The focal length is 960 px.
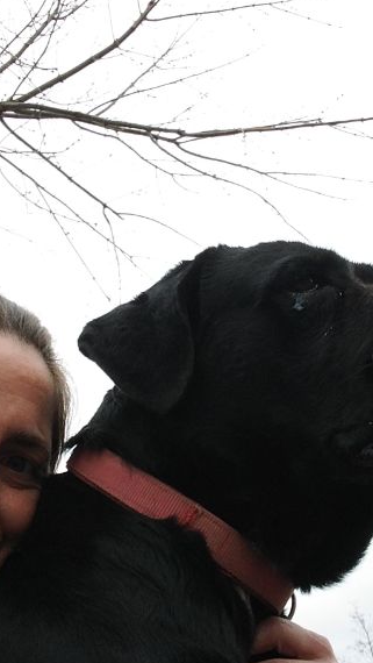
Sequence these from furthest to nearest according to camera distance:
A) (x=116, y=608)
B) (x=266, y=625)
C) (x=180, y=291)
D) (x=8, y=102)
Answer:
(x=8, y=102)
(x=180, y=291)
(x=266, y=625)
(x=116, y=608)

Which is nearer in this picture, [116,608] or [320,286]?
[116,608]

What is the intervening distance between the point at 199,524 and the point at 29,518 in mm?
421

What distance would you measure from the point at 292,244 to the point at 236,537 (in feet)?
3.26

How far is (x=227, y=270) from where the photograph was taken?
3036mm

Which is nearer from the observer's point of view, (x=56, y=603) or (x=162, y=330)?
(x=56, y=603)

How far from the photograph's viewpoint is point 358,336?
268cm

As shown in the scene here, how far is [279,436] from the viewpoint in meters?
2.64

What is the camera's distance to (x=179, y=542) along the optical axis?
2.33m

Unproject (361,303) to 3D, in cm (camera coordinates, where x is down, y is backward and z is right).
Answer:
(-8, -277, 50)

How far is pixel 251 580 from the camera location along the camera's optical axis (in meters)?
2.44

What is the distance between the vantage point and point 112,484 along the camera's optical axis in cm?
244

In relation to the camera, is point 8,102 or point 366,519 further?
point 8,102

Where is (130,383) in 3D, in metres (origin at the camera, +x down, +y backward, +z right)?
(0.14, -2.66, -0.15)

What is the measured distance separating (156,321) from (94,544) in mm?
826

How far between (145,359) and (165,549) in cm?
63

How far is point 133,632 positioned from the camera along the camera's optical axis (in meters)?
2.07

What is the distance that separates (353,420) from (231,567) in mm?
513

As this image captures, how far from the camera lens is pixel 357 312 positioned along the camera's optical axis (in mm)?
2760

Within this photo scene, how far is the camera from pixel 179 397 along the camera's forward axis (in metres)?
2.63

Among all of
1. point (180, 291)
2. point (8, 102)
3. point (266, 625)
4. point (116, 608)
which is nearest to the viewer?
point (116, 608)

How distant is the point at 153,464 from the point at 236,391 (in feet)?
1.09

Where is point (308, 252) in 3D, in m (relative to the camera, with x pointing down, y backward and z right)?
(-0.24, -2.92, 0.37)
